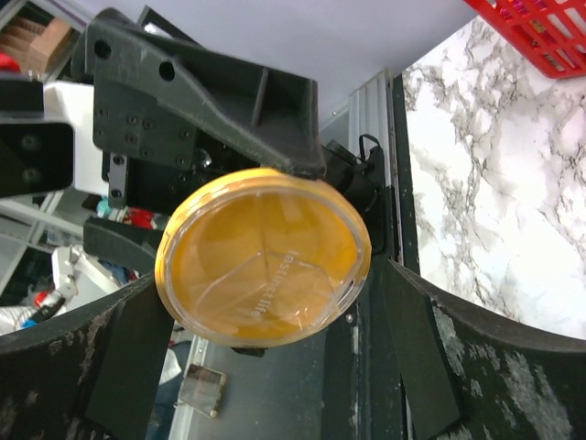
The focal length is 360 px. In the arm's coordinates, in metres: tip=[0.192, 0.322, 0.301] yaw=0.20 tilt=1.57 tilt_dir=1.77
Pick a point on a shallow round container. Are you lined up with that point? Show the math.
Shallow round container: at (263, 256)
Where the gripper would land if it went straight down: (543, 392)
Error right in the picture ≈ 0.008 m (measured in the arm's xy plane; from this camera angle, the point appears left of the landing spot)
Error up in the picture ≈ -0.005 m (measured in the arm's xy plane; from this camera angle, the point appears above the landing spot)
Picture right, in the arm's axes = (cos(yaw), sin(yaw)) = (cos(0.20), sin(0.20)) = (0.980, 0.199)
Picture up, in the arm's axes = (-sin(yaw), cos(yaw)) = (-0.199, 0.980)
Move = error right × picture right + error up × picture up = 0.008 × (0.980, 0.199) + (-0.005) × (-0.199, 0.980) = (0.009, -0.003) m
Goal = tip + move = (0.192, 0.322) + (0.009, -0.003) = (0.201, 0.319) m
Length of the move = √(0.009² + (-0.003)²) = 0.009 m
Lined up (within 0.02 m)? 0.009 < 0.02, so yes
